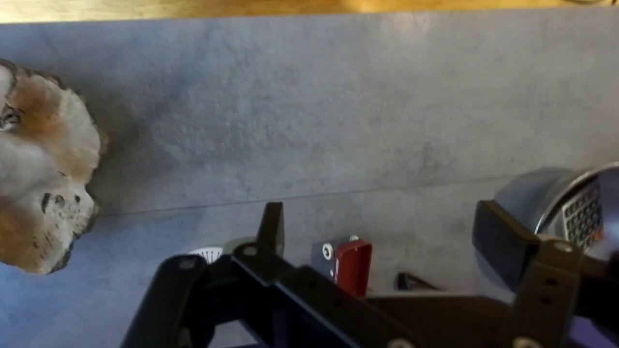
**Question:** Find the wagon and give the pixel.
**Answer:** not in the image

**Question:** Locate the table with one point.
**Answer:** <314, 121>

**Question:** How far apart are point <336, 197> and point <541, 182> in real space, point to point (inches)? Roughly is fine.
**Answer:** 12 in

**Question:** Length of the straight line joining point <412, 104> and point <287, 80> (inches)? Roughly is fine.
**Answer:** 6 in

